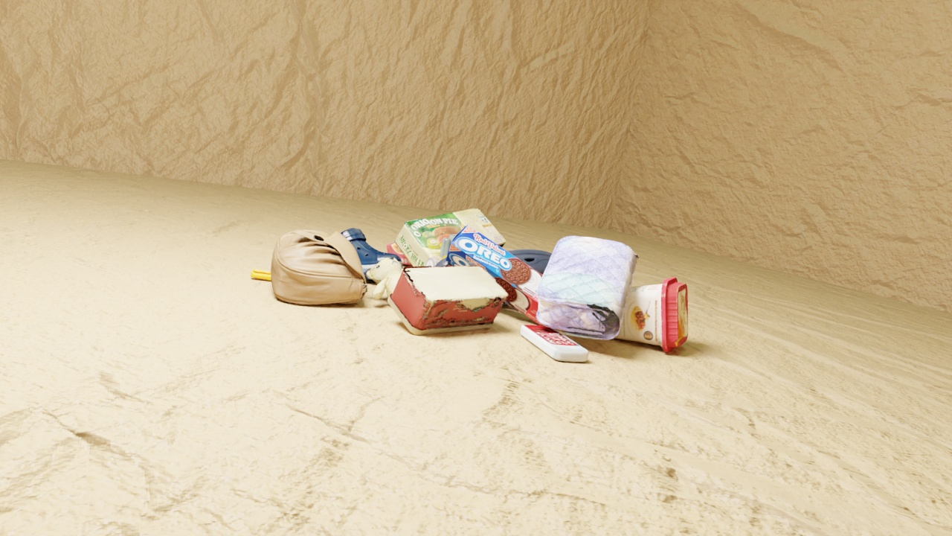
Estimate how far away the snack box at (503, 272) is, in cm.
115.8
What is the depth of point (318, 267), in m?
1.066
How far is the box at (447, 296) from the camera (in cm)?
102.2
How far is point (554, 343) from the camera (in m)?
0.998
